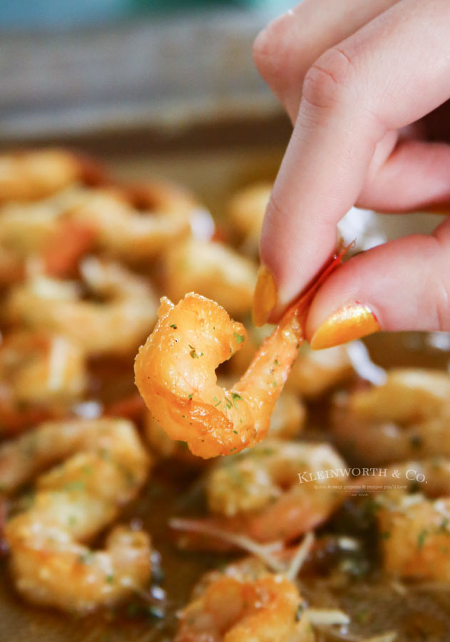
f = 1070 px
### How far is the shrimp with tail on seen at x=196, y=377 from the spot at x=289, y=456?
[A] 8.9 centimeters
[B] 21.0 centimeters
[C] 5.8 centimeters
[D] 13.7 centimeters
A

### Hey, which is nearer the camera, the spot at x=376, y=531 or the spot at x=423, y=31?
[A] the spot at x=423, y=31
[B] the spot at x=376, y=531
A

### Which one's nearer, the shrimp with tail on seen at x=196, y=377 or the spot at x=336, y=511?
[A] the shrimp with tail on seen at x=196, y=377
[B] the spot at x=336, y=511
A

### Please compute the straight-line distance between the spot at x=376, y=531 and the spot at x=423, y=31.
[A] 12.9 centimeters
[B] 50.6 centimeters
[C] 6.5 centimeters
[D] 25.5 centimeters
A

